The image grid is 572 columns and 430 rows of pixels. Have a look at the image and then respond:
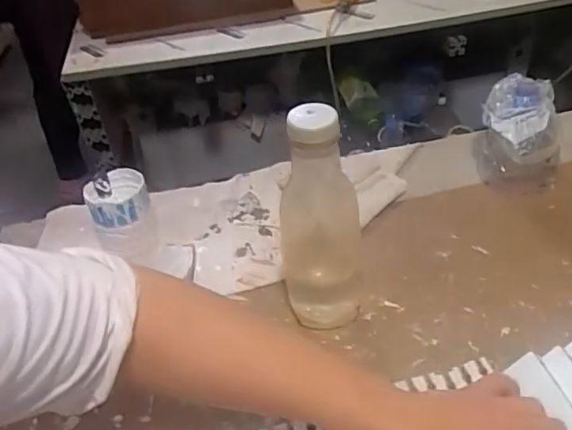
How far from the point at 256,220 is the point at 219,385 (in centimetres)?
34.9

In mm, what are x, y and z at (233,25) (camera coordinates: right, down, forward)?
(-126, -462, 1324)

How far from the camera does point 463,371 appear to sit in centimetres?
44.2

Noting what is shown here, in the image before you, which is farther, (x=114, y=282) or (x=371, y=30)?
(x=371, y=30)

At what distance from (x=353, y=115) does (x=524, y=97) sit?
3.040 feet

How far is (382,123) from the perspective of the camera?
152.3cm

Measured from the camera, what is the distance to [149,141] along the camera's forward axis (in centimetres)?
163.7

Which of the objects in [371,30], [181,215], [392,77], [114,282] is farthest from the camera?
[392,77]

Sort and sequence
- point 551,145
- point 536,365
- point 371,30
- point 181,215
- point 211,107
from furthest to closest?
1. point 211,107
2. point 371,30
3. point 181,215
4. point 551,145
5. point 536,365

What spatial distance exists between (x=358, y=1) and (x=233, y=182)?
0.870 m

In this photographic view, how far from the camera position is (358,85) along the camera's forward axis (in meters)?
1.526

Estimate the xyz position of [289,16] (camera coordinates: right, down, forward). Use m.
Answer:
(0.008, -0.499, 1.354)

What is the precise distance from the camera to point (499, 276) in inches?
22.06

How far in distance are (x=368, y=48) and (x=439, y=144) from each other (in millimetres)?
803

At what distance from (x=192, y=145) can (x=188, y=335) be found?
4.536 feet

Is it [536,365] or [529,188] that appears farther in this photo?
[529,188]

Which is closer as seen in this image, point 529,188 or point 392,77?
point 529,188

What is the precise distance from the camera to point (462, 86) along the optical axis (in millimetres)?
1749

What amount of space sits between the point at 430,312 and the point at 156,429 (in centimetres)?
28.3

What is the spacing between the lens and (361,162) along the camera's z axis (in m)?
0.754

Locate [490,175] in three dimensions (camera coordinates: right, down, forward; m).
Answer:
(0.273, -0.053, 0.703)

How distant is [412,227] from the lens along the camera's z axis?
648mm

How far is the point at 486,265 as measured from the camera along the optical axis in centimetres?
57.8
